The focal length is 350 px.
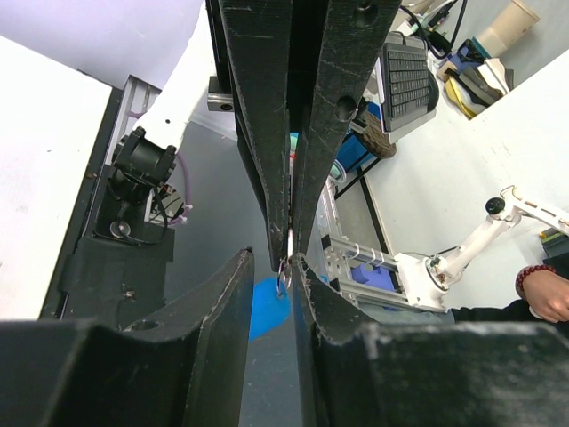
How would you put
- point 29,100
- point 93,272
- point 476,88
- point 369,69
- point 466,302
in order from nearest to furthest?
point 369,69 → point 93,272 → point 29,100 → point 466,302 → point 476,88

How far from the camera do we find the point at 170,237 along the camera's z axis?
59.8cm

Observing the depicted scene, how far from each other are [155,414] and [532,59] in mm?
3084

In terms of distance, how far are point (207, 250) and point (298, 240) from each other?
0.505 meters

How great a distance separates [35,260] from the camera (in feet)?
1.484

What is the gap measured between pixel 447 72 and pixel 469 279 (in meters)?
1.541

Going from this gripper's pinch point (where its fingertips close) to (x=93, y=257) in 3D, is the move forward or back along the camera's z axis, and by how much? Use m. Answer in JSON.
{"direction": "forward", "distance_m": 0.352}

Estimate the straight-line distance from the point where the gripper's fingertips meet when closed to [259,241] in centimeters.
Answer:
58.3

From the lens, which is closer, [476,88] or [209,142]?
[209,142]

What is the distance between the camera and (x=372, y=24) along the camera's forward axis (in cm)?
11.0

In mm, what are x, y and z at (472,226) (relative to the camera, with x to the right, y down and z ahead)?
(1181, 55, 2159)

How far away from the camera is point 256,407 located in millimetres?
534

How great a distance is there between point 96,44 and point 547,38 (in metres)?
2.835

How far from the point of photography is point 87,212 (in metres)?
0.533

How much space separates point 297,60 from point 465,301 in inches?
91.95

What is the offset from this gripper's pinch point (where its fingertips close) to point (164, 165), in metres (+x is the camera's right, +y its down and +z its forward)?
(-0.162, -0.090, 0.347)

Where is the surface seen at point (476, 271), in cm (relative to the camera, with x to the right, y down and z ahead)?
(117.2, 32.8, 210.3)

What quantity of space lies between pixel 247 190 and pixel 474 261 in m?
1.859

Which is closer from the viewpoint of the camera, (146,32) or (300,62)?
(300,62)

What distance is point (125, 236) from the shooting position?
1.754ft

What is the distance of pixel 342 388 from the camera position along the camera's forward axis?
3.9 centimetres

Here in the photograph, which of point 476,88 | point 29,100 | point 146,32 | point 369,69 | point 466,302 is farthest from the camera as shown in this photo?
point 476,88

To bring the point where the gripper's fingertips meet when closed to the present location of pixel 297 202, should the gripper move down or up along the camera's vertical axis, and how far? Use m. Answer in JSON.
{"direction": "up", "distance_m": 0.024}

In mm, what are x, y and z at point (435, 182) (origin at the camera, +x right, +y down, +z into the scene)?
(1063, -242, 2426)

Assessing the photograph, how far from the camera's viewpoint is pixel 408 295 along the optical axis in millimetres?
920

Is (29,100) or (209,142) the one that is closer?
(29,100)

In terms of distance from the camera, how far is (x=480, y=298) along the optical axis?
2.043m
